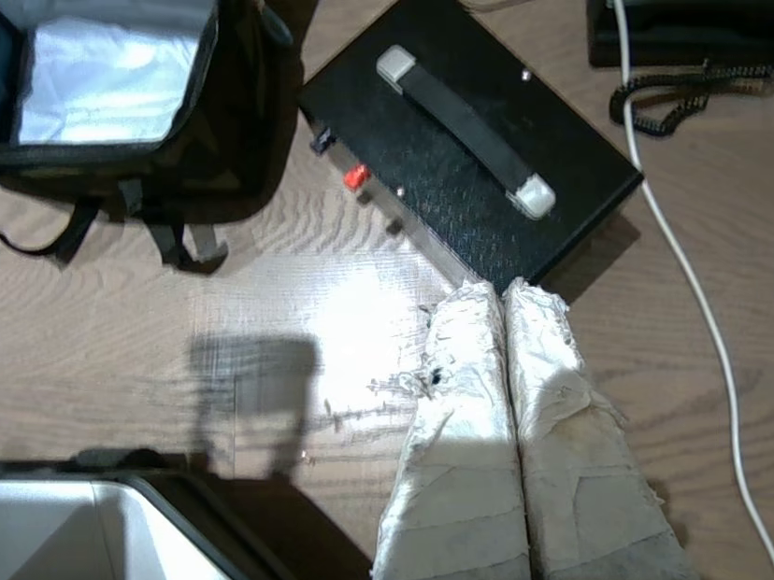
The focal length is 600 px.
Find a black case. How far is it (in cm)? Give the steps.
Location: (431, 185)
Edges: (357, 37), (570, 250)
Size in pixels = √((570 − 357)² + (250 − 37)²) = 301 px
Actual size ≈ 27.1 cm
Depth = focal length × actual size / size in pixels = 600 × 27.1 / 301 = 54.0 cm
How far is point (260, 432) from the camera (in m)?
0.645
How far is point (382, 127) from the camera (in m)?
0.522
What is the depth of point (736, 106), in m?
0.661
